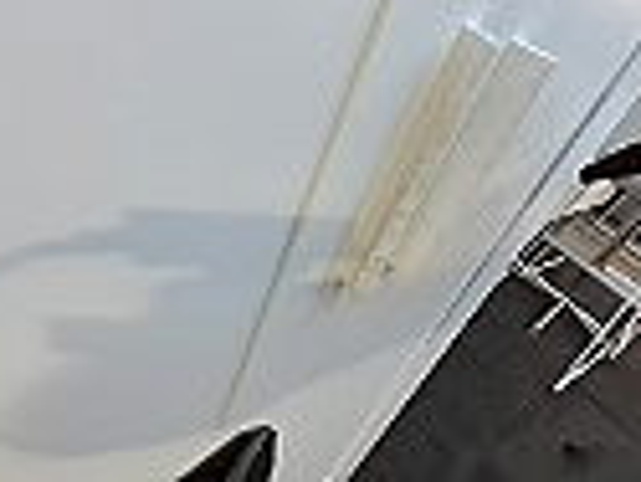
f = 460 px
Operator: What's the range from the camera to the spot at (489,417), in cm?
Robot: I'd say 152.2 cm.
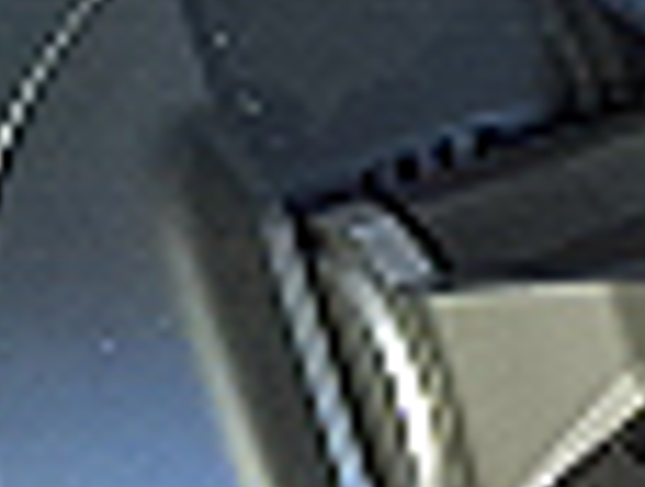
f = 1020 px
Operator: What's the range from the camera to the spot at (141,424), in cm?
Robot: I'd say 39.4 cm.
